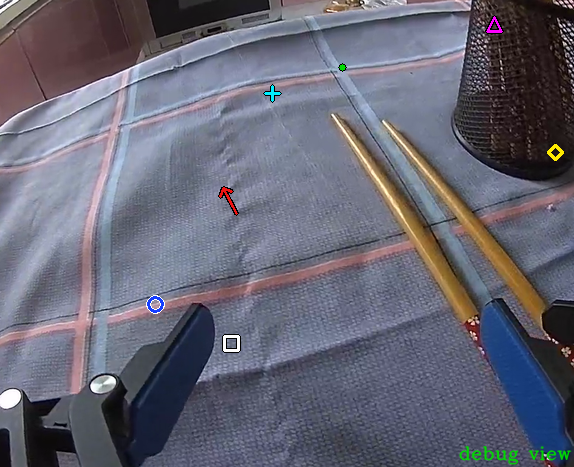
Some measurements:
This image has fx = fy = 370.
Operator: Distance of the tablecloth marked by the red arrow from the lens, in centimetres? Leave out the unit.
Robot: 19.2
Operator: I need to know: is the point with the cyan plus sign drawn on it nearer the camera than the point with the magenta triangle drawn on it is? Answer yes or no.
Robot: no
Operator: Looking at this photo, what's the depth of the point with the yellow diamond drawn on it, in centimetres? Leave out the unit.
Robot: 15.4
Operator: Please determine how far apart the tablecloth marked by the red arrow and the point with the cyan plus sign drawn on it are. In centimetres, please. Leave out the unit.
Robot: 8.8
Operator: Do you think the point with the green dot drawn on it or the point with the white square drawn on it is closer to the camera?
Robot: point with the white square drawn on it
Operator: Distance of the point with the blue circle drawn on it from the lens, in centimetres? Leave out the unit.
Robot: 15.4
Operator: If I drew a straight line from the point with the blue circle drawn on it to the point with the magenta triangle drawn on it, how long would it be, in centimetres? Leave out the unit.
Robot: 19.4
